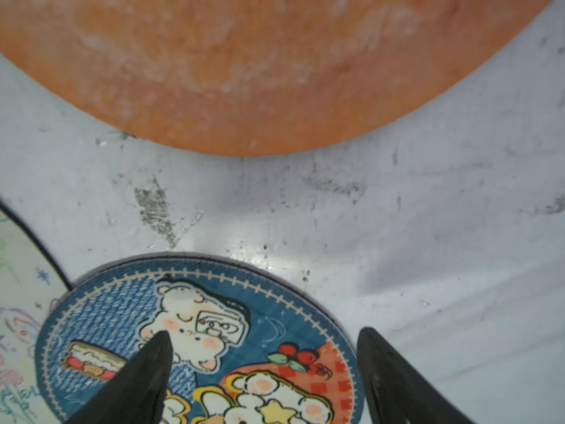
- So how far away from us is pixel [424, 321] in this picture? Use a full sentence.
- The camera sees pixel [424, 321] at a depth of 0.121 m.
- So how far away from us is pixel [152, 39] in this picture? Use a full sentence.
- The camera sees pixel [152, 39] at a depth of 0.068 m.
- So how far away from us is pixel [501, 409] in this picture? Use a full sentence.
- The camera sees pixel [501, 409] at a depth of 0.148 m.
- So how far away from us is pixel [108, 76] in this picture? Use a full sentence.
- The camera sees pixel [108, 76] at a depth of 0.071 m.
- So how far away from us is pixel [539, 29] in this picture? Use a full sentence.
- The camera sees pixel [539, 29] at a depth of 0.079 m.
